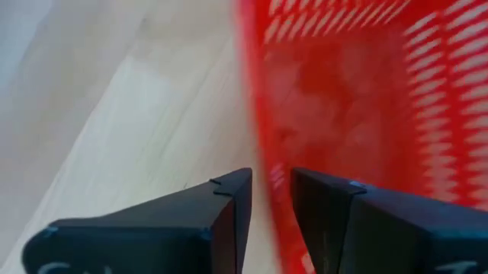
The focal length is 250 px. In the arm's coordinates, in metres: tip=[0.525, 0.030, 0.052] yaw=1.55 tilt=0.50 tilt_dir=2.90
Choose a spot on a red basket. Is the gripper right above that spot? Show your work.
Red basket: at (367, 68)
Where the gripper would land: (256, 178)
Offset right in the image ≈ 0.069 m
Offset up in the image ≈ 0.067 m
Image right, in the arm's axes = (cos(yaw), sin(yaw)) = (cos(1.55), sin(1.55)) = (0.021, 1.000)
Image up, in the arm's axes = (-sin(yaw), cos(yaw)) = (-1.000, 0.021)
Move = offset right × image right + offset up × image up = 0.069 × (0.021, 1.000) + 0.067 × (-1.000, 0.021) = (-0.066, 0.070) m
New position = tip + move = (0.525, 0.030) + (-0.066, 0.070) = (0.459, 0.100) m
Distance to move = √((-0.066)² + 0.070²) = 0.096 m
Lined up (within 0.02 m)? 0.096 ≥ 0.02, so no
